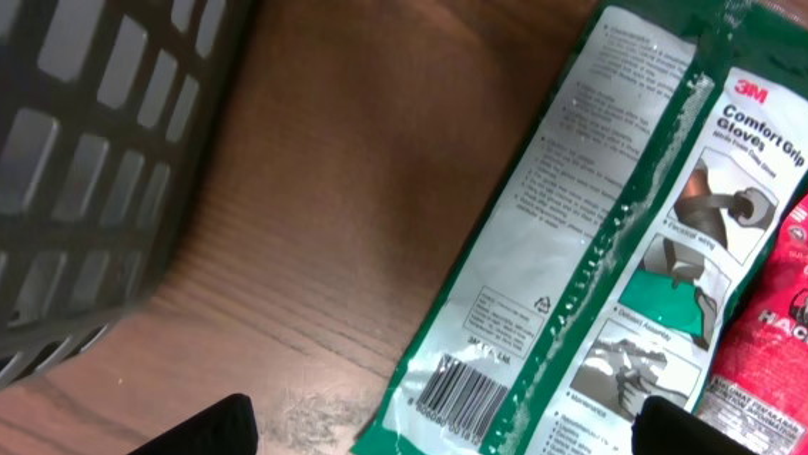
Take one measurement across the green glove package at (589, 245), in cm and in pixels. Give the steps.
Physical size ≈ 12.7 cm
Edges: (498, 195), (725, 321)
Size in the image = √((725 - 498)² + (321 - 195)²) = 260 px
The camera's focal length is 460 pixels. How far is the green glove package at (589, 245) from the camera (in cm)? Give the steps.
Depth = focal length × physical size / size in the image = 460 × 12.7 / 260 = 22.5 cm
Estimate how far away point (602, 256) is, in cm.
22.6
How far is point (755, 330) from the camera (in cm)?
22.0
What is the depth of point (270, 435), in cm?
23.3
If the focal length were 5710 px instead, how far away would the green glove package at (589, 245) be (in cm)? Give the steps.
Depth = focal length × physical size / size in the image = 5710 × 12.7 / 260 = 278.9 cm
